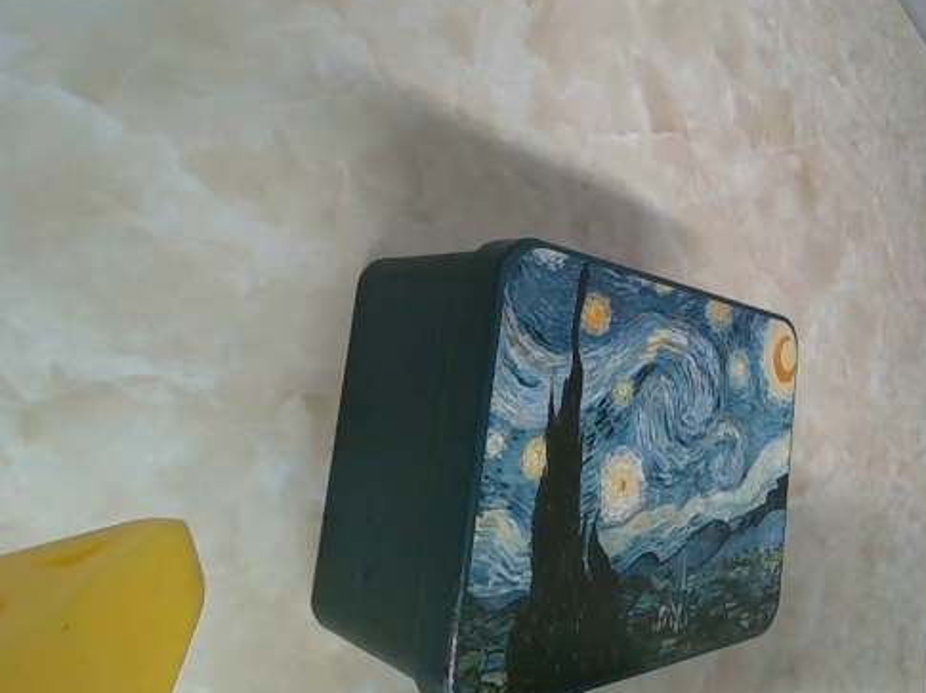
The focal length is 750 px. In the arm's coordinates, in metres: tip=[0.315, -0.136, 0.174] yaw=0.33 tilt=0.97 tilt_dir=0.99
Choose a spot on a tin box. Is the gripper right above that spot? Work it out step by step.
Tin box: at (621, 474)
Spot straight below the gripper: (121, 441)
Offset right in the picture ≈ 0.118 m
Offset up in the picture ≈ -0.014 m
Picture right, in the arm's axes = (cos(yaw), sin(yaw)) = (cos(0.33), sin(0.33)) = (0.946, 0.324)
Picture up, in the arm's axes = (-sin(yaw), cos(yaw)) = (-0.324, 0.946)
Move = offset right × picture right + offset up × picture up = 0.118 × (0.946, 0.324) + (-0.014) × (-0.324, 0.946) = (0.116, 0.025) m
New position = tip + move = (0.315, -0.136) + (0.116, 0.025) = (0.431, -0.111) m
Length of the move = √(0.116² + 0.025²) = 0.119 m
Lined up (within 0.02 m)? 0.119 ≥ 0.02, so no
